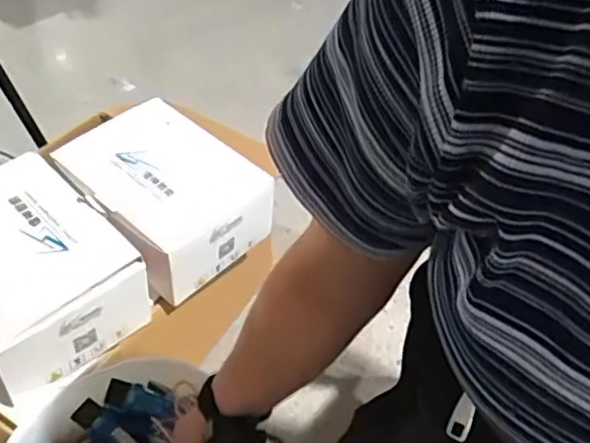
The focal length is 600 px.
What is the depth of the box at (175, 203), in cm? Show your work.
Opposite edges: (120, 113), (235, 262)
True size ≈ 28.0 cm
Apparent size = √((235 - 120)² + (262 - 113)²) = 188 px
Depth = focal length · true size / apparent size = 600 · 28.0 / 188 = 89.4 cm
